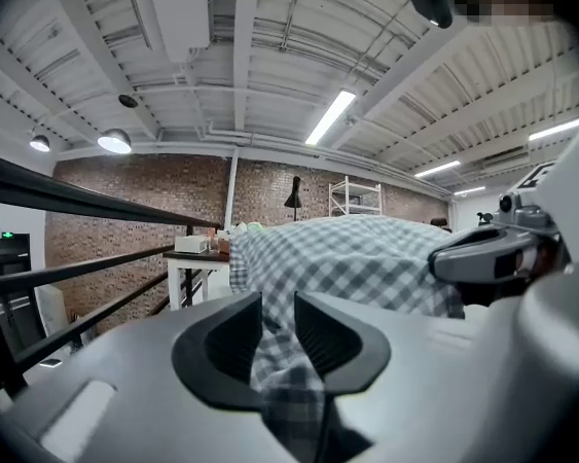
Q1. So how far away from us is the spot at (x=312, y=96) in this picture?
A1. 6.2 ft

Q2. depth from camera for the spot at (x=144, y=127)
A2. 6.0 ft

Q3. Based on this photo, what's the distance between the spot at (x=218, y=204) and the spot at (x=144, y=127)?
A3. 7.1 ft

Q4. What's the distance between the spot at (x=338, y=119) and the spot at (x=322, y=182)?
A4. 4.5 ft

